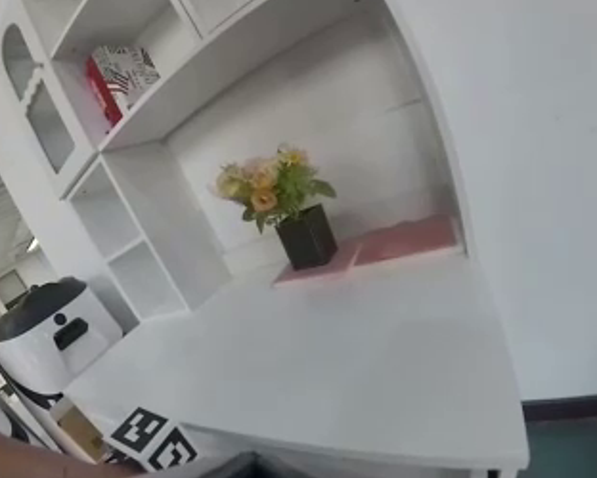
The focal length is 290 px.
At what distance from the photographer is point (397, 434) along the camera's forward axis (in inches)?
8.56

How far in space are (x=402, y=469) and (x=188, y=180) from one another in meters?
0.914

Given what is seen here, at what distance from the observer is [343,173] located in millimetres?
727

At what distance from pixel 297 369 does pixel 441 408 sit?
0.196m

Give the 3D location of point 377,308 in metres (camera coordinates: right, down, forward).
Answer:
(0.124, 0.104, 0.434)

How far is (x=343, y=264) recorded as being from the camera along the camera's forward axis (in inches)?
24.01

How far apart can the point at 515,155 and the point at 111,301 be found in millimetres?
1719

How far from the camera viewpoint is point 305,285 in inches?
24.43

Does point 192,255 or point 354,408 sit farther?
point 192,255

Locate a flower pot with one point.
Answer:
(287, 215)

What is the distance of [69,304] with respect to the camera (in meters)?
0.990

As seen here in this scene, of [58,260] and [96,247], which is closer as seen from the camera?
[96,247]

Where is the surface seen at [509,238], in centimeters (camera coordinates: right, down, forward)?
(48.0, -2.4, 60.5)

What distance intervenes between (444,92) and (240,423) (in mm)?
702

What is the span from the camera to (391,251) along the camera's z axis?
1.906 feet

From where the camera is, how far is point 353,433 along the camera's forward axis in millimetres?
237

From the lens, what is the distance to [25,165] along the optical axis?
1193mm

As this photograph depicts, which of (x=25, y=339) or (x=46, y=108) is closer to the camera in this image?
(x=46, y=108)
